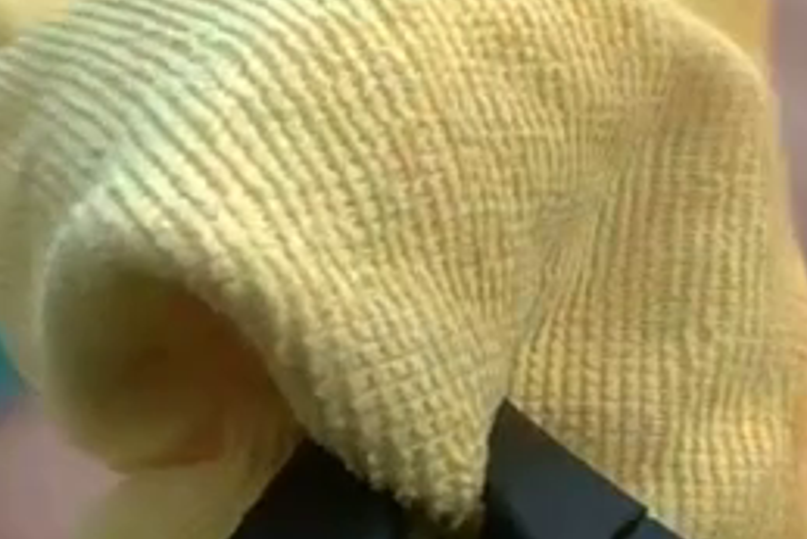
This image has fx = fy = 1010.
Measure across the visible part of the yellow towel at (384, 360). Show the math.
Physical size ≈ 8.1 cm
Endpoints: (94, 454), (793, 228)
Size in pixels = √((793 - 94)² + (454 - 228)²) = 735 px
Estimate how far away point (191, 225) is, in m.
0.08
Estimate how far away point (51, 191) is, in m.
0.10
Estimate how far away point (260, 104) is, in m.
0.09
